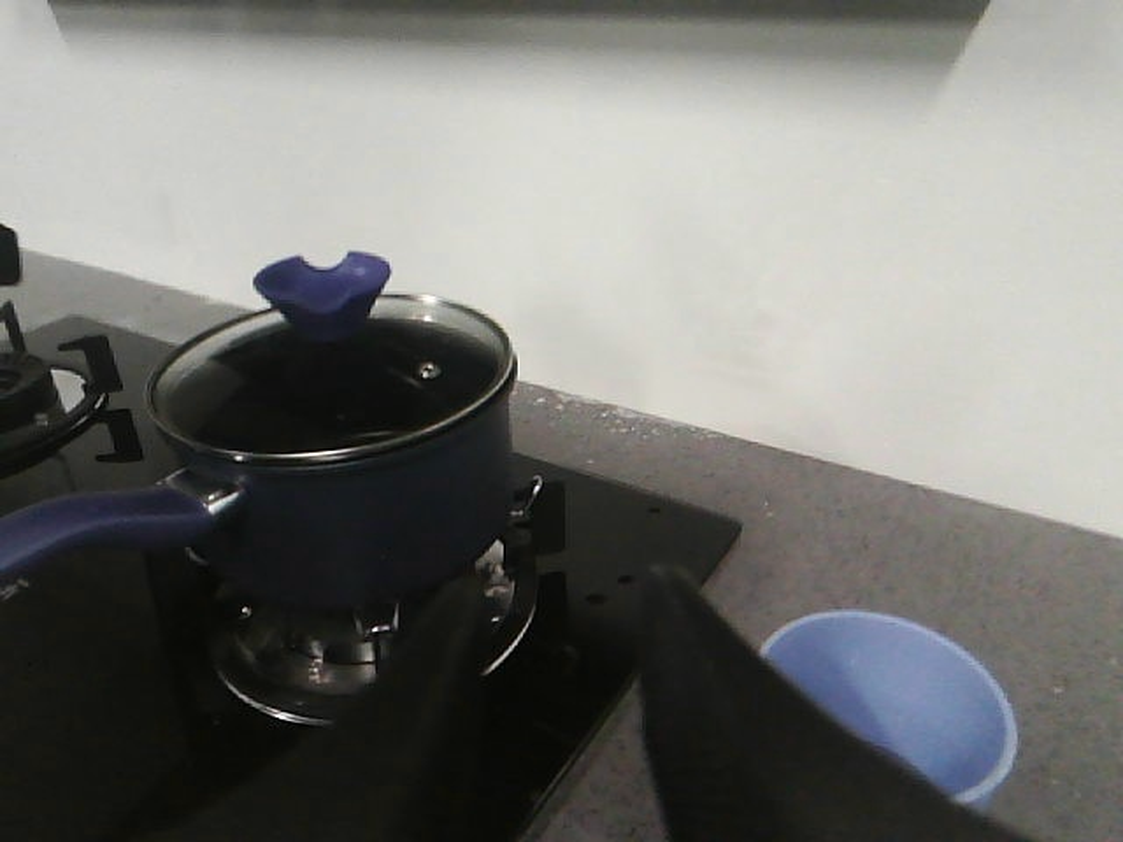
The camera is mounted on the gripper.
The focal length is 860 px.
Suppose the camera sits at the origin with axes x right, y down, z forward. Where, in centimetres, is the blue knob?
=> (-11.3, -5.1, 39.4)
